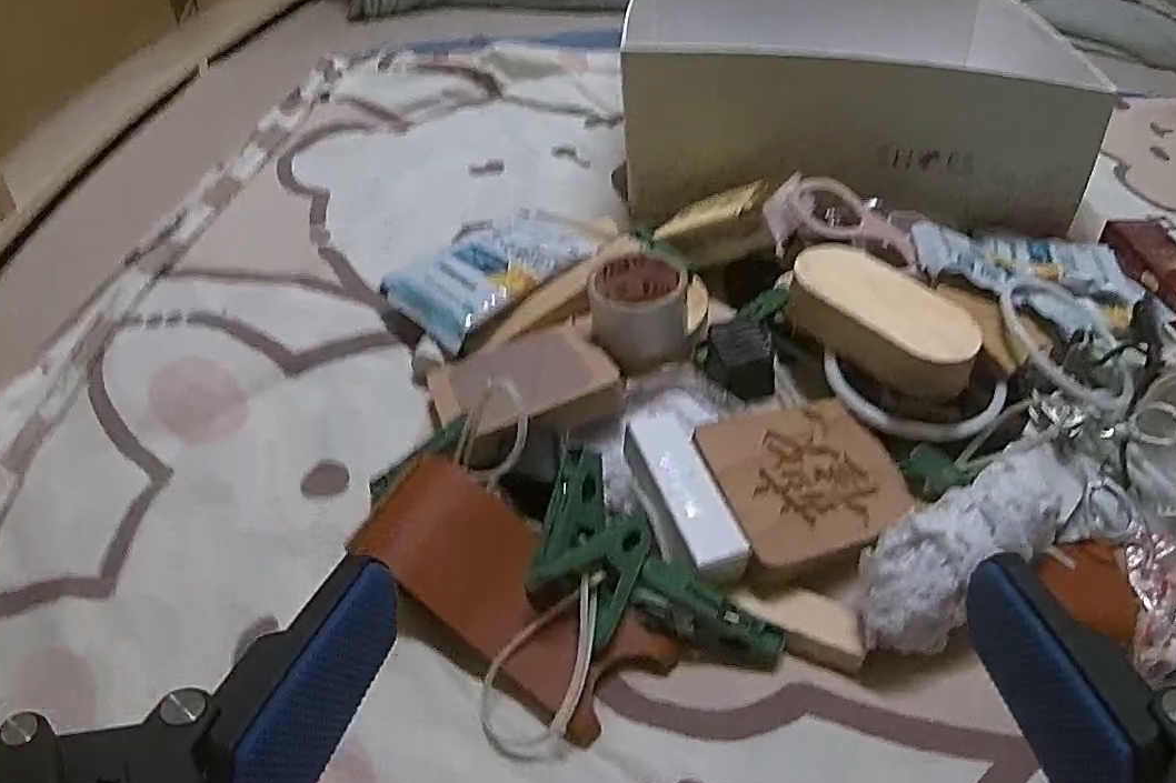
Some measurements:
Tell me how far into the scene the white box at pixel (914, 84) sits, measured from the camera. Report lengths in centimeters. 34.0 cm
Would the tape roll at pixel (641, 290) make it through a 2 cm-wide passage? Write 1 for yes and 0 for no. 0
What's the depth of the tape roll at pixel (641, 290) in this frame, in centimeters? 29.9 cm
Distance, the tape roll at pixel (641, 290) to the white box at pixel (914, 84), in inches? 7.7 in
